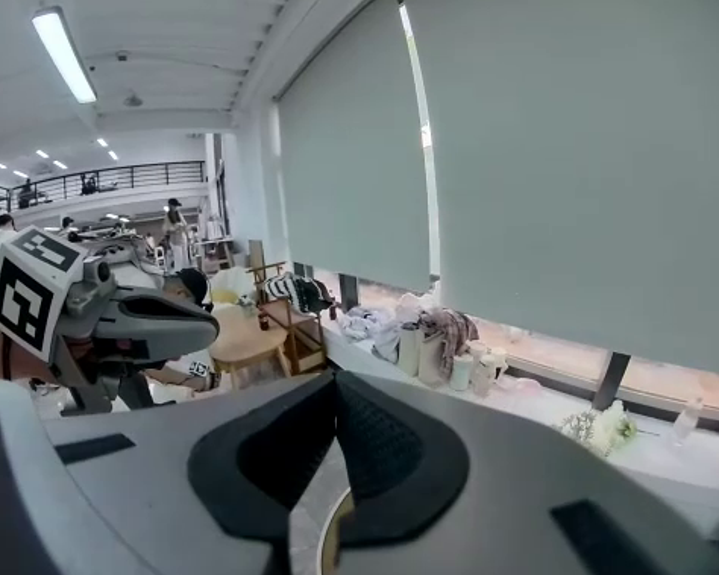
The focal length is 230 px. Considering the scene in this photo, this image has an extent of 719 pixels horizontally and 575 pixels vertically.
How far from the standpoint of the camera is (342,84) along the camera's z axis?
1.228 m

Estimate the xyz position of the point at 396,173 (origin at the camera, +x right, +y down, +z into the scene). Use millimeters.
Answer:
(212, -613, 1152)

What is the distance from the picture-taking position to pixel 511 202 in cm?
77.5

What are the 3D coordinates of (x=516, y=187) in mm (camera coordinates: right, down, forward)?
(608, -362, 743)

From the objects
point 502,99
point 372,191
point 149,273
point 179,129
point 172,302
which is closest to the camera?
point 172,302

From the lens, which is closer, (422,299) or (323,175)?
(422,299)

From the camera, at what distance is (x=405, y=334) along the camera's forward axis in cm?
110.3

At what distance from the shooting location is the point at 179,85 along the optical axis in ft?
5.152

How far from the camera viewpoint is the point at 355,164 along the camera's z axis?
1.363 metres

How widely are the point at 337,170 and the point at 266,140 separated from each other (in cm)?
128.8

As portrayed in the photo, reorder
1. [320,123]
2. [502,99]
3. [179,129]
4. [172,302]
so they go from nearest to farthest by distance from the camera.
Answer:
[172,302], [502,99], [320,123], [179,129]

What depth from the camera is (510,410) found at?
83.7 centimetres

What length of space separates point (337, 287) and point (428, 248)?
3.880 feet

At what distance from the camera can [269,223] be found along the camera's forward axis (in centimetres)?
235.6

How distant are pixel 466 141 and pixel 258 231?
252.6 centimetres

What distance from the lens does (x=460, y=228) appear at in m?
0.980

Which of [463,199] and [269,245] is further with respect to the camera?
[269,245]

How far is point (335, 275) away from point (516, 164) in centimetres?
169.4

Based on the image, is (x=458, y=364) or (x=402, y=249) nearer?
(x=458, y=364)

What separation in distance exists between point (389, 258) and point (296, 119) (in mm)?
1640

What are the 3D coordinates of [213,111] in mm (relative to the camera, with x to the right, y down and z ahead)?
(-2116, -2550, 2365)

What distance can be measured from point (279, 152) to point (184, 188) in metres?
4.315

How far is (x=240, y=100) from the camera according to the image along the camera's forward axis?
216.1 centimetres
